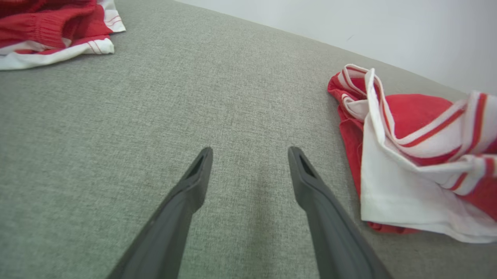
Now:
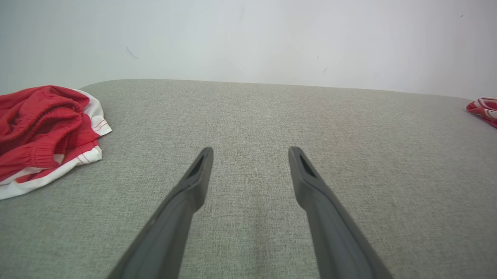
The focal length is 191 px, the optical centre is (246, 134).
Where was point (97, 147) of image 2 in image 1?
[109, 40]
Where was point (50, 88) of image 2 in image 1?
out of view
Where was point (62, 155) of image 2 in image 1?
[70, 40]
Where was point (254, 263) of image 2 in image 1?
[271, 177]
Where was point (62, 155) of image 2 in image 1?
[69, 41]
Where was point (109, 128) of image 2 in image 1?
[123, 27]
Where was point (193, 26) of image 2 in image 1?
out of view
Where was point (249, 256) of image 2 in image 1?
[267, 170]
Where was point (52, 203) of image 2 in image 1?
[55, 83]
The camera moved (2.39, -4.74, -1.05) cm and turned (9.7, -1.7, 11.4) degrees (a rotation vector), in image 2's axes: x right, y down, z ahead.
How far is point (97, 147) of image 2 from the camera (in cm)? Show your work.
Same point in image 1: (109, 40)
Lens distortion: small
With the camera's turn undone = (109, 40) rotated by (-9.7, 1.7, -11.4) degrees = (113, 104)
Disparity in y = 104 − 147 = -43 px
Pixels from centre = 104 − 134 = -30 px
Depth = (focal length × move down − pixels from centre × move ahead) ÷ disparity = (191 × (-4.74) − (-30) × (-1.05)) ÷ (-43) = (-905.34 − 31.5) ÷ (-43) = -936.84 ÷ (-43) = 21.8 cm
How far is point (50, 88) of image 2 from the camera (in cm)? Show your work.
Same point in image 1: out of view, so can't triangulate
Depth ≈ 21.7 cm
